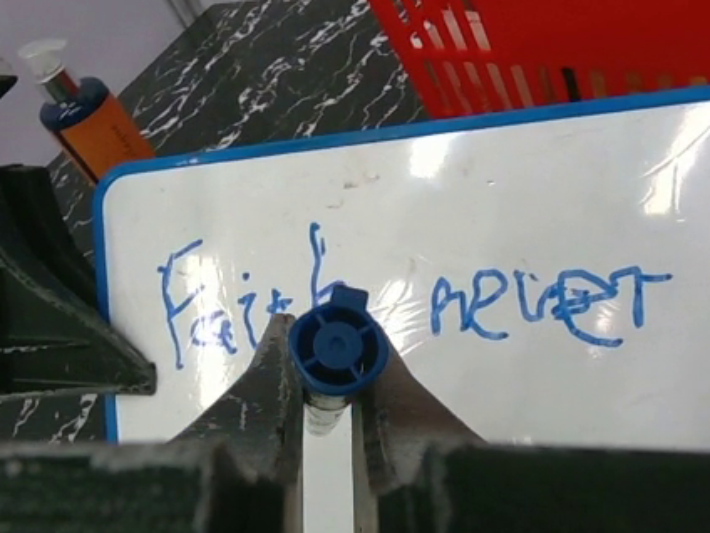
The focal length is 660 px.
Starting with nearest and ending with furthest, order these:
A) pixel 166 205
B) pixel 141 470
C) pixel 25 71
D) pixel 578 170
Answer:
pixel 141 470 → pixel 578 170 → pixel 166 205 → pixel 25 71

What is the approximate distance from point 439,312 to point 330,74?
43.9 centimetres

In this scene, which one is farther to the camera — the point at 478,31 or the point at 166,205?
the point at 478,31

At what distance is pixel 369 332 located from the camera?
102mm

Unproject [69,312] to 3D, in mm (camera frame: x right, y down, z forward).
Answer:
(-130, 21, 295)

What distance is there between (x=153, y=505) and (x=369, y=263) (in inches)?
9.40

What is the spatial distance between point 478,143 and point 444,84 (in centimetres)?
15.4

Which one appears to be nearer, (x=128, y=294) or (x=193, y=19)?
(x=128, y=294)

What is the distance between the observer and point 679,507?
38 millimetres

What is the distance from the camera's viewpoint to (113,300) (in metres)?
0.314

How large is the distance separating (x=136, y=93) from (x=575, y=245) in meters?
0.673

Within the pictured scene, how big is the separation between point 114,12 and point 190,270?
64.7cm

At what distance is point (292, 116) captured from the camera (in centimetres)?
61.9

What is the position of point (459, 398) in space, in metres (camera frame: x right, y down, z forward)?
(0.042, 0.052, 0.264)

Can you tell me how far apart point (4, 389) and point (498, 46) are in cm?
30.0

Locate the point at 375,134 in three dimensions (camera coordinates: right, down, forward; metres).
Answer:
(0.009, -0.055, 0.272)

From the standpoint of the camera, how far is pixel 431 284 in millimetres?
267

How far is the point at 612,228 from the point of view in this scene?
0.805 ft

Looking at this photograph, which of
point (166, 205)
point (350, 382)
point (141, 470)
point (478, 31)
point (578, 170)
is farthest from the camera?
point (478, 31)

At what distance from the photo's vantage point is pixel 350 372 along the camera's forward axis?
0.331ft

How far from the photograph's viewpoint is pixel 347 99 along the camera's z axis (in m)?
0.605

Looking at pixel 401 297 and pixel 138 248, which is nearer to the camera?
pixel 401 297

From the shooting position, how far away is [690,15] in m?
0.276
